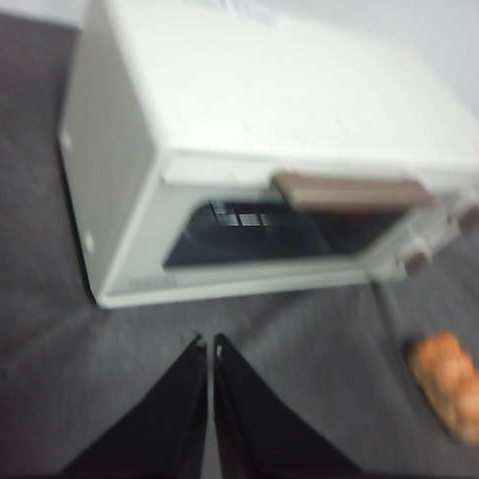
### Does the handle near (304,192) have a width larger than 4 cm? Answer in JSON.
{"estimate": false}

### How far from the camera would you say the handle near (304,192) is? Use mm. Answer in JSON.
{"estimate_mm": 278}

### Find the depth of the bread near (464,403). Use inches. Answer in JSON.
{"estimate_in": 17.2}

